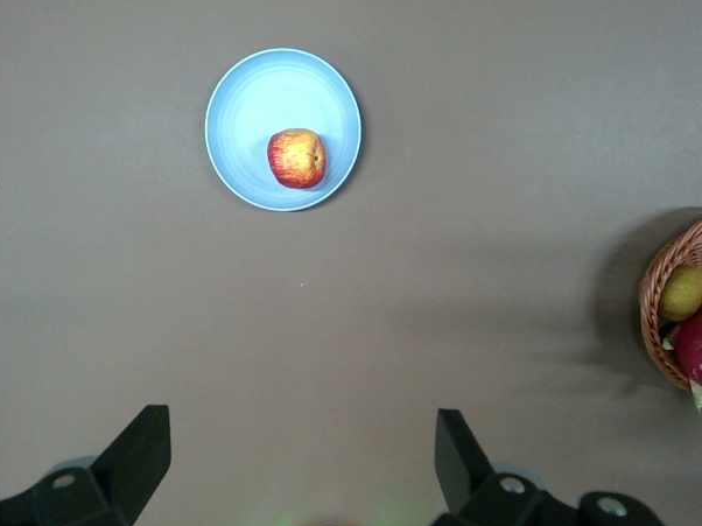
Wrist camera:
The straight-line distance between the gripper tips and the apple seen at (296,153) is 40.7 centimeters.
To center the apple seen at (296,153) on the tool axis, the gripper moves 3.2 centimeters left and 15.8 centimeters up.
